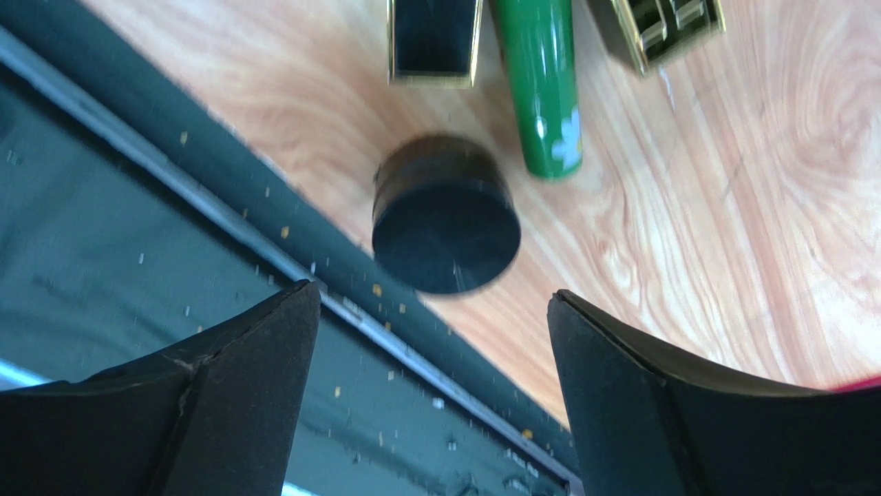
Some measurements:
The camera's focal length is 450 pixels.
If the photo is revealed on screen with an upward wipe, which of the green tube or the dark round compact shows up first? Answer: the dark round compact
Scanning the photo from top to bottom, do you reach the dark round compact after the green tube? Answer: yes
